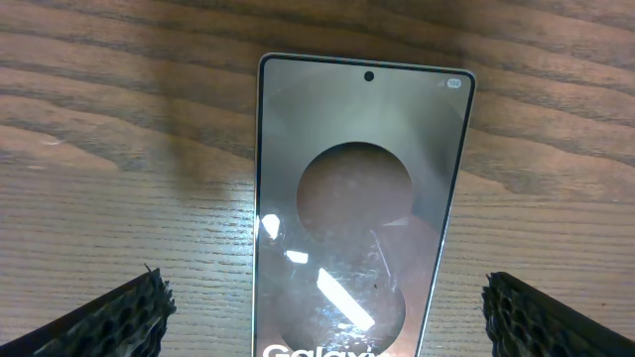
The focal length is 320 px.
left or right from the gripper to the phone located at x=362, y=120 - Right.
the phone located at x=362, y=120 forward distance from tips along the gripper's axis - 5.0 cm.
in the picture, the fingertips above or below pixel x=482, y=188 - Below.
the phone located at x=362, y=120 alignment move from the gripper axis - 1.7 cm to the right, 3.8 cm up.
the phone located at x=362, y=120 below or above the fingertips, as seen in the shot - Above.
